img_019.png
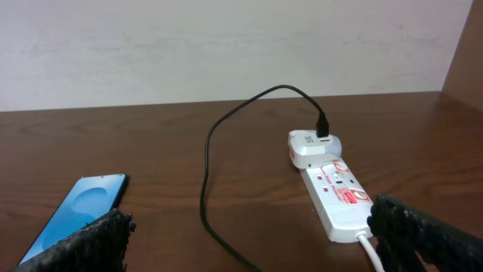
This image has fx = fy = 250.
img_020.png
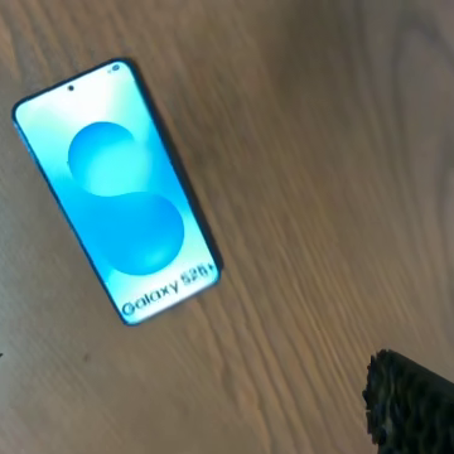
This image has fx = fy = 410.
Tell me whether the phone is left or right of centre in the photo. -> Left.
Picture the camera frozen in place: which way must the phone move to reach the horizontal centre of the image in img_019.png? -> Right.
